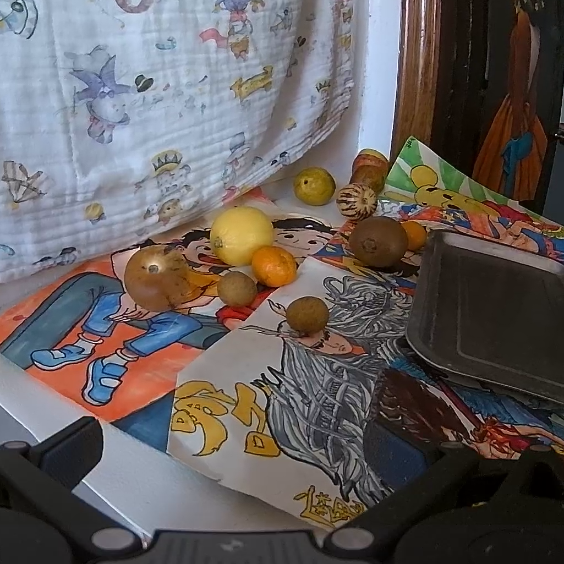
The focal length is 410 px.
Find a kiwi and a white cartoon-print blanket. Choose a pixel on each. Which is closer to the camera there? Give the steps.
Kiwi: pixel (236, 290), depth ≈ 30.7 cm
White cartoon-print blanket: pixel (1, 109), depth ≈ 20.3 cm
Comparison: 20.3 < 30.7
Answer: white cartoon-print blanket
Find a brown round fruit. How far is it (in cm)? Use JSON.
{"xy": [377, 241], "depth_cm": 36.4}
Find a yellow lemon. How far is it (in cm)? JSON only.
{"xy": [313, 184], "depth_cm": 51.8}
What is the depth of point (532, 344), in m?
0.280
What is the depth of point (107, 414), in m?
0.215
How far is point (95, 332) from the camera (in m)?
0.277
